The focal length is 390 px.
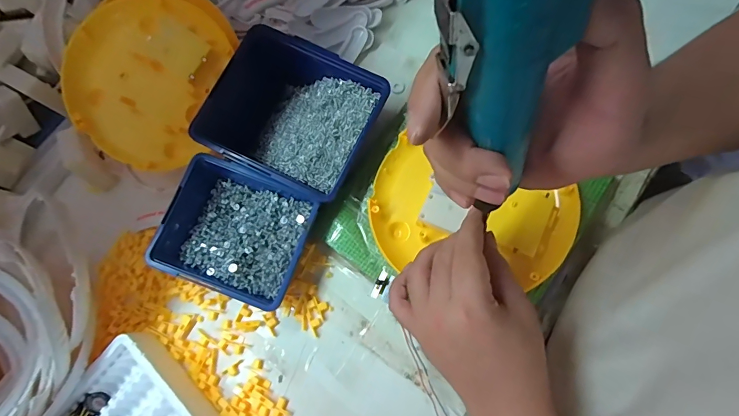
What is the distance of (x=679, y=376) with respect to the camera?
0.217m

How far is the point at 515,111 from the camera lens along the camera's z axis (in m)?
0.176

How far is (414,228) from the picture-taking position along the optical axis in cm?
38.0

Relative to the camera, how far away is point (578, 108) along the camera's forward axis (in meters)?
0.179

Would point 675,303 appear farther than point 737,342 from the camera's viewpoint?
Yes

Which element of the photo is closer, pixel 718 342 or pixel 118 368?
pixel 718 342

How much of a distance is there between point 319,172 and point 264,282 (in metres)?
0.121

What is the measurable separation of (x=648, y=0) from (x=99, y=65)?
0.627 meters

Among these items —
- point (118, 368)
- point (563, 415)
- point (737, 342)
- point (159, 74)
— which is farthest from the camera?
point (159, 74)

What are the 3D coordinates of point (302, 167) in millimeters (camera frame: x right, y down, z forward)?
(-69, -41, 396)

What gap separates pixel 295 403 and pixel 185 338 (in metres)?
0.138

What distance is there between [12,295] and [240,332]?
215 millimetres

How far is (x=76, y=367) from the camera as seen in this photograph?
1.221 ft

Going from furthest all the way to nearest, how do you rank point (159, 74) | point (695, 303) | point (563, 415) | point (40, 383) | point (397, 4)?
point (397, 4), point (159, 74), point (40, 383), point (563, 415), point (695, 303)

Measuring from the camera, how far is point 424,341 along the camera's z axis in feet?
0.934

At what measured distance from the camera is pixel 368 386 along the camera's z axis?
1.214 feet

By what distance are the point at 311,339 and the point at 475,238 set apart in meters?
0.210

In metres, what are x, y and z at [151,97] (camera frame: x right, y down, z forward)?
(-0.246, -0.124, 0.439)

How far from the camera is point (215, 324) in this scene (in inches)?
16.18

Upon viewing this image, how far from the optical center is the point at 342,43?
470mm

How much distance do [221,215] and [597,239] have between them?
379 millimetres

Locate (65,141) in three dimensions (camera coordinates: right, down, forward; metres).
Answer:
(-0.340, -0.074, 0.435)

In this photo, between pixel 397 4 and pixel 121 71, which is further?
pixel 397 4
